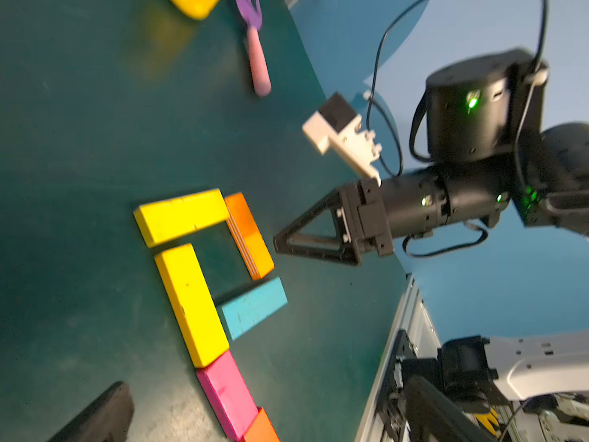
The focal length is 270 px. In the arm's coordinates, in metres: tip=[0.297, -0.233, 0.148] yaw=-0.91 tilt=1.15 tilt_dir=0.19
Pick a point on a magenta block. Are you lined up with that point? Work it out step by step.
Magenta block: pixel (220, 377)
Where the gripper would land if lowered vertically: (120, 377)
Gap right in the picture ≈ 0.070 m
Gap up in the picture ≈ -0.001 m
Picture right, in the arm's axes = (cos(yaw), sin(yaw)) = (cos(-0.91), sin(-0.91)) = (0.614, -0.790)
Picture up, in the arm's axes = (-sin(yaw), cos(yaw)) = (0.790, 0.614)
Move = gap right * picture right + gap up * picture up = 0.070 * (0.614, -0.790) + (-0.001) * (0.790, 0.614) = (0.042, -0.056) m
Target = tip + move = (0.297, -0.233) + (0.042, -0.056) = (0.339, -0.289) m
Length of the move = sqrt(0.042^2 + (-0.056)^2) = 0.070 m
Lined up (within 0.02 m)? 0.070 >= 0.02, so no
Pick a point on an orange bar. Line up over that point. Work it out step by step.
Orange bar: pixel (247, 236)
Where the gripper would land if lowered vertically: (120, 377)
Gap right in the picture ≈ 0.091 m
Gap up in the picture ≈ 0.118 m
Picture right, in the arm's axes = (cos(yaw), sin(yaw)) = (cos(-0.91), sin(-0.91)) = (0.614, -0.790)
Picture up, in the arm's axes = (-sin(yaw), cos(yaw)) = (0.790, 0.614)
Move = gap right * picture right + gap up * picture up = 0.091 * (0.614, -0.790) + 0.118 * (0.790, 0.614) = (0.149, 0.001) m
Target = tip + move = (0.297, -0.233) + (0.149, 0.001) = (0.446, -0.232) m
Length of the move = sqrt(0.149^2 + 0.001^2) = 0.149 m
Lined up before the move (within 0.02 m)? 0.149 >= 0.02, so no
